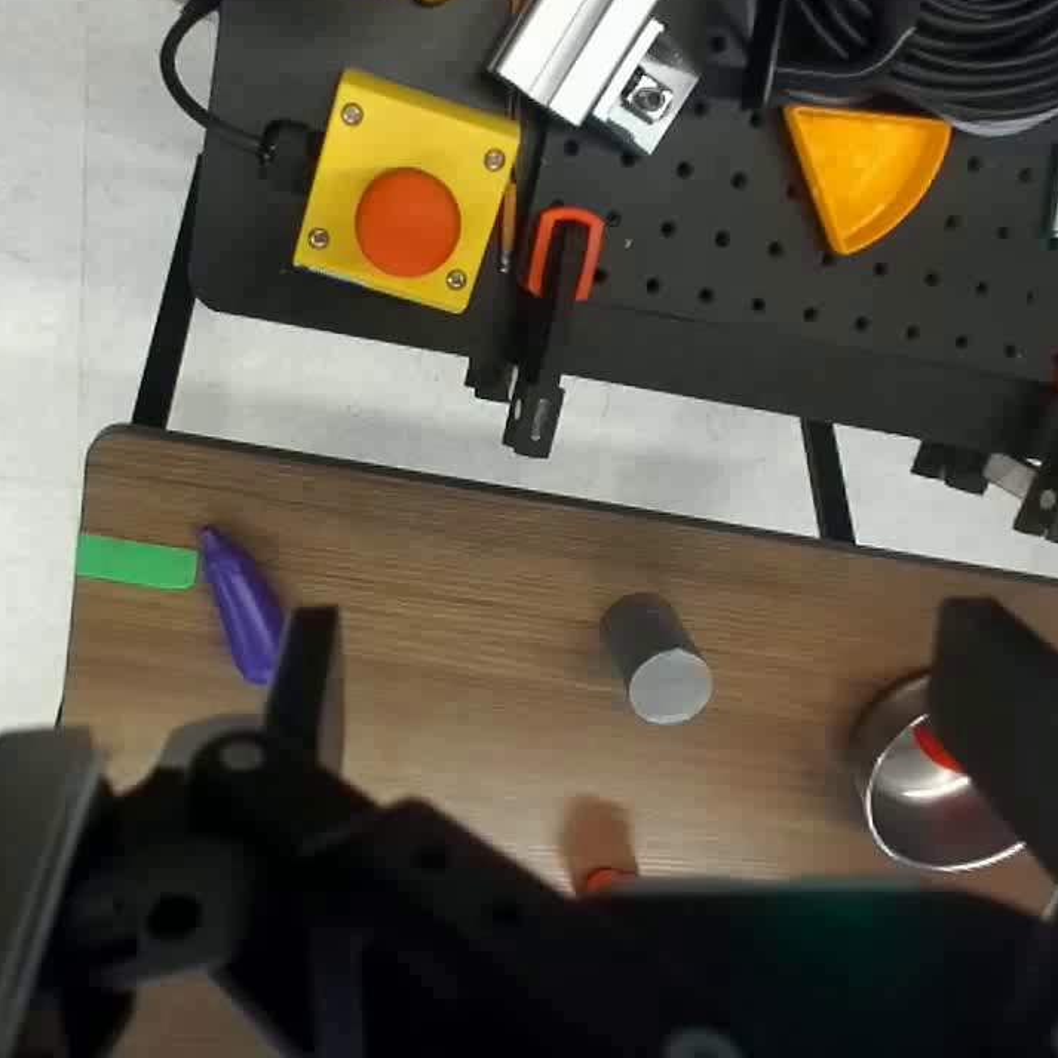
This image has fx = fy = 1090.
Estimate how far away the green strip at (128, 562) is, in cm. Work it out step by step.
Physical size ≈ 6.1 cm
Opposite edges: (77, 555), (196, 572)
Size in the image = √((196 − 77)² + (572 − 555)²) = 120 px
Depth = focal length × physical size / size in the image = 1090 × 6.1 / 120 = 55.4 cm
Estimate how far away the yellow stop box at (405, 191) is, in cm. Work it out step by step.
Physical size ≈ 7.7 cm
Opposite edges: (318, 165), (494, 219)
Size in the image = √((494 − 318)² + (219 − 165)²) = 184 px
Depth = focal length × physical size / size in the image = 1090 × 7.7 / 184 = 45.6 cm
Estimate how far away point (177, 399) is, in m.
1.246
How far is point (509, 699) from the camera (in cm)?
61.8
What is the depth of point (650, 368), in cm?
53.4
